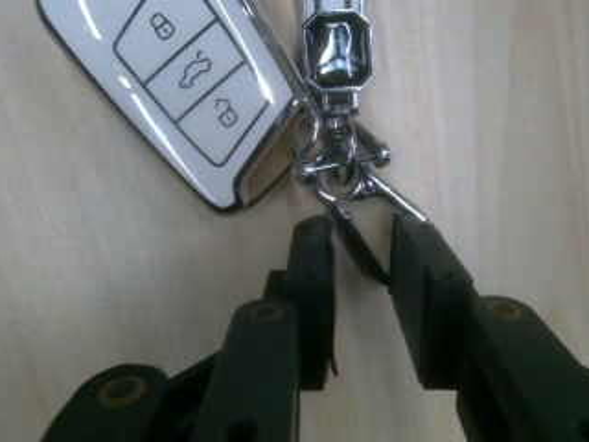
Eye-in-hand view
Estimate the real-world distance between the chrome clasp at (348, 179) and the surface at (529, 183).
Around 53 mm.

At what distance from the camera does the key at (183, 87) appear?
Around 87 mm.

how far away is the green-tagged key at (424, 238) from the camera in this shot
Not in this picture.

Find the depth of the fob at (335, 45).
Around 94 mm.

